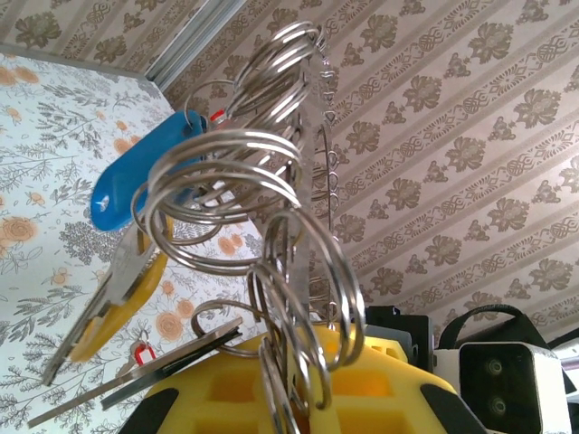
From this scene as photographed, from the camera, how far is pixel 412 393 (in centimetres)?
6.1

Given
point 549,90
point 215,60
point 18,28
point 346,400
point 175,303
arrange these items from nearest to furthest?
point 346,400 < point 175,303 < point 18,28 < point 549,90 < point 215,60

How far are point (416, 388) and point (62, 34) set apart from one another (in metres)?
0.730

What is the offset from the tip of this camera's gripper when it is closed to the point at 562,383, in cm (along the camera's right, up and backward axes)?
(12.6, -4.4, -7.2)

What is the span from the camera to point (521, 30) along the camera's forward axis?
59.5cm

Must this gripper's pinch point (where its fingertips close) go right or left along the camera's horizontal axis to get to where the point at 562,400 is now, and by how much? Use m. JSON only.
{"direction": "right", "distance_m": 0.123}

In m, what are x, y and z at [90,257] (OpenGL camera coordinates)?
(-0.245, -0.048, -0.422)

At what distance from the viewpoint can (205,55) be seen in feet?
2.576

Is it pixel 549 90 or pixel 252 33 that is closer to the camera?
pixel 549 90

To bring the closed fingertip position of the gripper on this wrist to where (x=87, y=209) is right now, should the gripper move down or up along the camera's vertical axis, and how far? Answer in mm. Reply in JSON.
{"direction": "up", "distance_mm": 45}

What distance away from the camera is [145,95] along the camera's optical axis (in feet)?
2.363

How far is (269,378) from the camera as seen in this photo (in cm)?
6.5

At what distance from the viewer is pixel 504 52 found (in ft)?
2.002

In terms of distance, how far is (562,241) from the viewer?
645mm

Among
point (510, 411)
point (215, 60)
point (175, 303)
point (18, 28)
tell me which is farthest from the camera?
point (215, 60)

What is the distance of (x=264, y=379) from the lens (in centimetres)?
6.6

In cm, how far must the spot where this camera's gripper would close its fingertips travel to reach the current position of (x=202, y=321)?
44.6

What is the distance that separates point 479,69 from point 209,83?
0.545m

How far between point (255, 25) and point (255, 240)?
45.0 centimetres

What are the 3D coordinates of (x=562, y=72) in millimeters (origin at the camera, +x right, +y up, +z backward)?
(456, 245, -590)

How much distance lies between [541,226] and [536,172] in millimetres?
102

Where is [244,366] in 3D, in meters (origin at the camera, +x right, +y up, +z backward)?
(-0.010, -0.031, -0.072)

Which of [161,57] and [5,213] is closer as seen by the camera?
[5,213]

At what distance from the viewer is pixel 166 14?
0.681 metres

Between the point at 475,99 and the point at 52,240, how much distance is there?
697mm

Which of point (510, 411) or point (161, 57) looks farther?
point (161, 57)

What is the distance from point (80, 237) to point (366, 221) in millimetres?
528
